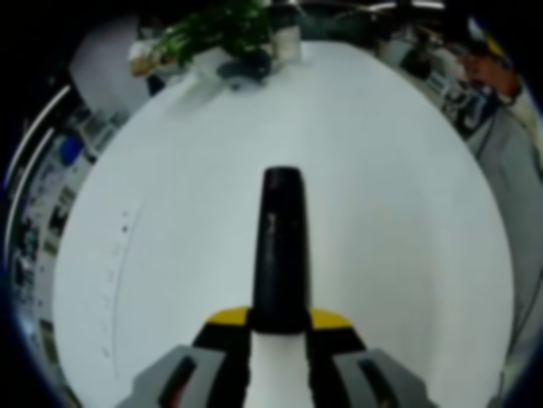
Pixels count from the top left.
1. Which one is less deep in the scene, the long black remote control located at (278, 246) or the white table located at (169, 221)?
the long black remote control
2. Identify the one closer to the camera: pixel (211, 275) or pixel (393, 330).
pixel (393, 330)
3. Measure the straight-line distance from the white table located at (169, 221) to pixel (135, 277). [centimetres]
8.6 cm
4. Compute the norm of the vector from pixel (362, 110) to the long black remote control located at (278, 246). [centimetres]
27.3 cm
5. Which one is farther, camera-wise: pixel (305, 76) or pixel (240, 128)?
pixel (305, 76)
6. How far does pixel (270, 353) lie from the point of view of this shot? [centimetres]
11.5 cm
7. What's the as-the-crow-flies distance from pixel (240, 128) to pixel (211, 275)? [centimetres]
21.8 cm
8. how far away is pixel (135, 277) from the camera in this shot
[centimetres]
15.9 cm
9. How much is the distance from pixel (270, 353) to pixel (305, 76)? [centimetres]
52.3 cm
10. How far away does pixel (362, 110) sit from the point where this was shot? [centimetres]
24.2 cm
